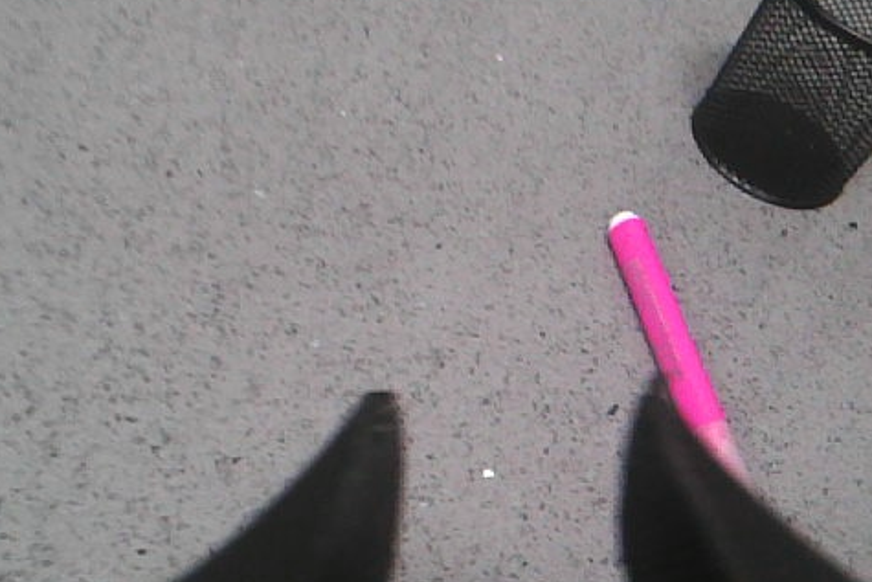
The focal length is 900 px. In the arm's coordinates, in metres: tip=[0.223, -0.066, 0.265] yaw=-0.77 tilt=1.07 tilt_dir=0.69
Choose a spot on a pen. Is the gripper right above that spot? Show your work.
Pen: at (643, 272)
Spot straight below the gripper: below the picture
Offset right in the picture ≈ 0.089 m
Offset up in the picture ≈ 0.156 m
Picture right, in the arm's axes = (cos(yaw), sin(yaw)) = (cos(-0.77), sin(-0.77)) = (0.718, -0.696)
Picture up, in the arm's axes = (-sin(yaw), cos(yaw)) = (0.696, 0.718)
Move = offset right × picture right + offset up × picture up = 0.089 × (0.718, -0.696) + 0.156 × (0.696, 0.718) = (0.172, 0.050) m
New position = tip + move = (0.223, -0.066) + (0.172, 0.050) = (0.395, -0.016) m
Length of the move = √(0.172² + 0.050²) = 0.179 m
Lined up (within 0.02 m)? 0.179 ≥ 0.02, so no
